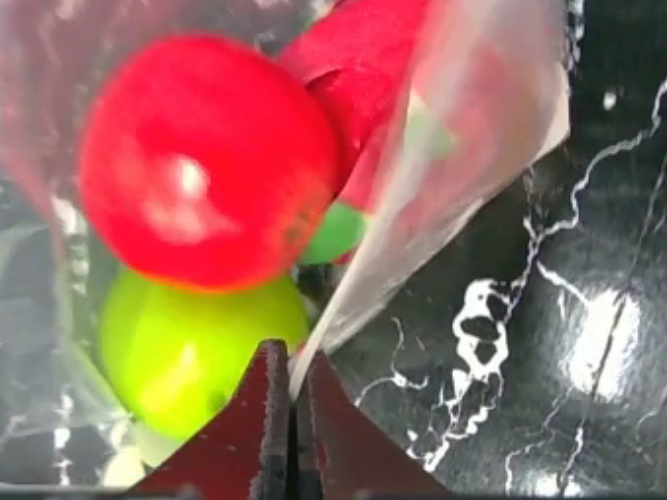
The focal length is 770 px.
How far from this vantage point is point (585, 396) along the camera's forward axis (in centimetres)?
33.1

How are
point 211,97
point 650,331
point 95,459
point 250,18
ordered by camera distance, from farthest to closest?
point 95,459, point 250,18, point 650,331, point 211,97

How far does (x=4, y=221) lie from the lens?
0.408m

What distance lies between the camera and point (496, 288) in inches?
13.40

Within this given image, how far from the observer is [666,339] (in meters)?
0.322

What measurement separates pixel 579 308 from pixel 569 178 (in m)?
0.055

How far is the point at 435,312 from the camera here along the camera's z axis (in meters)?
0.347

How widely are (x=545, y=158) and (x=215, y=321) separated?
6.46 inches

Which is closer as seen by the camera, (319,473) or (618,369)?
(319,473)

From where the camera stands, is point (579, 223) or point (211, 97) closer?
point (211, 97)

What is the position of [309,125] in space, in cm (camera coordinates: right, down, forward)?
(-0.7, -3.6, 22.6)

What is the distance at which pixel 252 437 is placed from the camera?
95 millimetres

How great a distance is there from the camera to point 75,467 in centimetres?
39.3

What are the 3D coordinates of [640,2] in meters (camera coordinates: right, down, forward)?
(0.127, -0.103, 0.326)

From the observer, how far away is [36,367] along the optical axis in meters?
0.401

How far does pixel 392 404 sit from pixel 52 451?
184 millimetres

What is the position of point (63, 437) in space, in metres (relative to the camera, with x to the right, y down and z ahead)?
(-0.141, 0.098, 0.395)

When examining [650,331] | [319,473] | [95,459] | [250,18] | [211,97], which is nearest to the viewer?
[319,473]

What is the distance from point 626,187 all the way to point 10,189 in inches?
12.12

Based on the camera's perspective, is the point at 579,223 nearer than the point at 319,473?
No

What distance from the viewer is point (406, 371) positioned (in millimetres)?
351

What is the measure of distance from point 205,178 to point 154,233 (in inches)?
0.83

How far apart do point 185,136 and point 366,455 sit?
14.0cm
